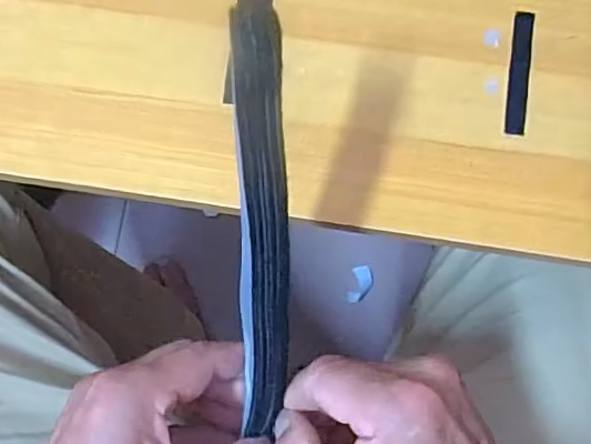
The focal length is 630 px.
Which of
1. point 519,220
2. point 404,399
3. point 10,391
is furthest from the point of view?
point 10,391

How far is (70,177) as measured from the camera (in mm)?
315

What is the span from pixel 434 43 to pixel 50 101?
0.208m

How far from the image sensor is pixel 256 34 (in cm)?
21.5

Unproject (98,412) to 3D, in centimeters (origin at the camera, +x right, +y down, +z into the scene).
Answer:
(-7.5, 7.3, 24.0)

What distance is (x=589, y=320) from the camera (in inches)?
15.22

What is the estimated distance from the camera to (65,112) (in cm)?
32.6

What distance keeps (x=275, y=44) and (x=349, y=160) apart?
114 mm

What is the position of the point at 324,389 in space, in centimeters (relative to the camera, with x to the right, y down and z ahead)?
(1.2, 6.9, 26.5)

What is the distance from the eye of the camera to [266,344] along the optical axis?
26.5 cm

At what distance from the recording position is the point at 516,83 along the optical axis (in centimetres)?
34.0

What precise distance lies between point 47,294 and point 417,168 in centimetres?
25.5

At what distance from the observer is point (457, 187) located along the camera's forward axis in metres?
0.326

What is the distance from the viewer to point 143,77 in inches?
13.05

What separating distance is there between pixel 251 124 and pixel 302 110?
0.383 feet

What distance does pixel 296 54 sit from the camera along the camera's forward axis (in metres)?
0.338

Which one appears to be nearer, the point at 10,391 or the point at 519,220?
the point at 519,220

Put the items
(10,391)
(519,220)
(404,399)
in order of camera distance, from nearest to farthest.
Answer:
(404,399), (519,220), (10,391)

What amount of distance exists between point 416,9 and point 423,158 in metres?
0.086

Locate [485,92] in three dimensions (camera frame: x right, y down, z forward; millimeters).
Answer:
(100, -68, 339)

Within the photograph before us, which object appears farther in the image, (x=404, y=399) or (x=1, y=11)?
(x=1, y=11)

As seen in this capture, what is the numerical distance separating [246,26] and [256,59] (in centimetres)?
1.1

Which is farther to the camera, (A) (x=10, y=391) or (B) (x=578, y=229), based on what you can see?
(A) (x=10, y=391)
